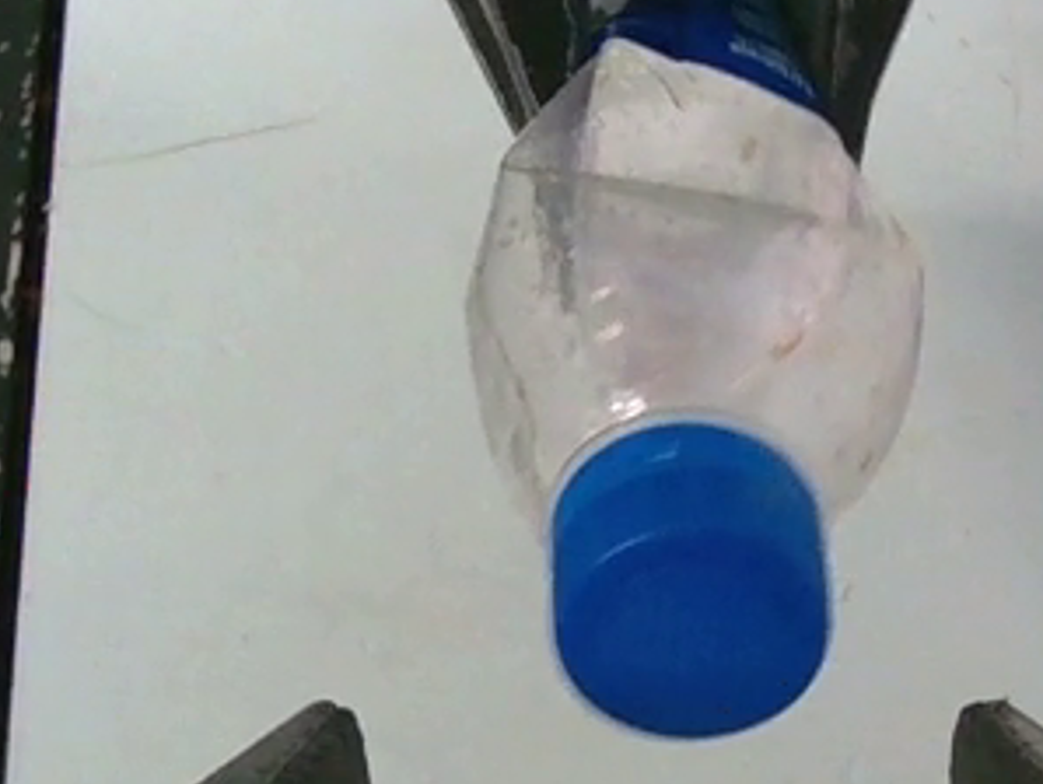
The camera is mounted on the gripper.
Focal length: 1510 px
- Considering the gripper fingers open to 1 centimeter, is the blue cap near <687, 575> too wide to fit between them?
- Yes
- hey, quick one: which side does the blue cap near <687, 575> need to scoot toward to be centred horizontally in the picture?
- Left
